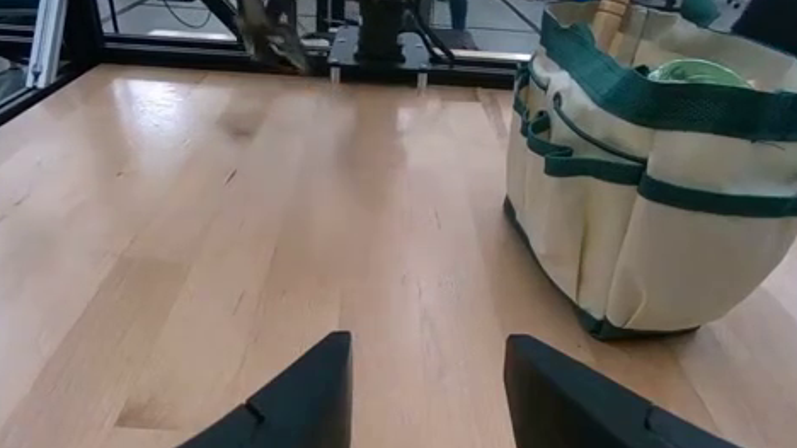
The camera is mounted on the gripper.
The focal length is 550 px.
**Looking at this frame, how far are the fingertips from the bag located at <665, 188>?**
about 18.5 centimetres

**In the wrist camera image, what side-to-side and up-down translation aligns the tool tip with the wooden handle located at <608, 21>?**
12.2 centimetres right, 7.8 centimetres up

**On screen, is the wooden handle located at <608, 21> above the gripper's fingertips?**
yes

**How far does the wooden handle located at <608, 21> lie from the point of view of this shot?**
about 32.5 centimetres

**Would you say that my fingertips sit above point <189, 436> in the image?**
yes

